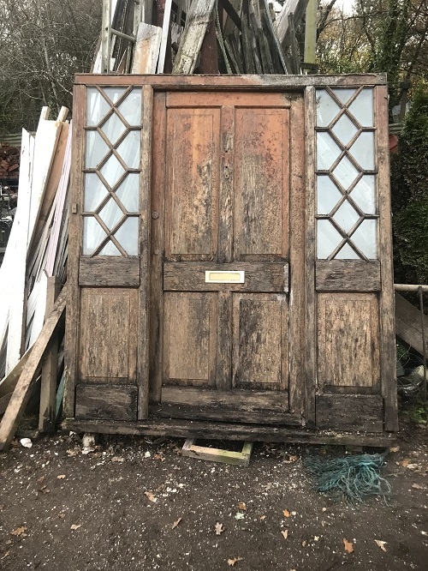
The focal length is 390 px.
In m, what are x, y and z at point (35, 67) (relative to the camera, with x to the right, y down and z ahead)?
(-4.61, -5.62, 10.03)

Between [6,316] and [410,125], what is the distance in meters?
4.97

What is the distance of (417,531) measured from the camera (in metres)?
2.33

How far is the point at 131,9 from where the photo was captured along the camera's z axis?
4.34m

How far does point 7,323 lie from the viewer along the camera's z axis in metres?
4.05

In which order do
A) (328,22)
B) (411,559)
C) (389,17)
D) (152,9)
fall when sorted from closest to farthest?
1. (411,559)
2. (152,9)
3. (389,17)
4. (328,22)

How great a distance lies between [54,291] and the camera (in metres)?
3.62

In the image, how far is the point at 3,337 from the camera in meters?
4.02

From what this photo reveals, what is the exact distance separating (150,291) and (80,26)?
10365 millimetres

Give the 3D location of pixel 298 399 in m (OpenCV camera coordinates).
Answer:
(0.70, 0.94, 3.24)

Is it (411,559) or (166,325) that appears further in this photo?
(166,325)

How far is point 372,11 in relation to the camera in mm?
10875

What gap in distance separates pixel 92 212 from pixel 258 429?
2.28 meters

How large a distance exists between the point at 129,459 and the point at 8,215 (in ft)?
16.7

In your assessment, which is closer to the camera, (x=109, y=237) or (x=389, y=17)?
(x=109, y=237)

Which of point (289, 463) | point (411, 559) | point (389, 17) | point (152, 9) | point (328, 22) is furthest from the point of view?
point (328, 22)

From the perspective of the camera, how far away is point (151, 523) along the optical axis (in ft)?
7.86

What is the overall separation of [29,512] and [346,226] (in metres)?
3.08

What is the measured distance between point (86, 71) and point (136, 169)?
28.2ft

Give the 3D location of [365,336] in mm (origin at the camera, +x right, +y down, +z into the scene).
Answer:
(1225, 413, 3150)

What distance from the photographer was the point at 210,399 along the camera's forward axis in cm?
331

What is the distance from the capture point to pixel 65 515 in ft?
8.14

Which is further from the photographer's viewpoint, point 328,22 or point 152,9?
point 328,22
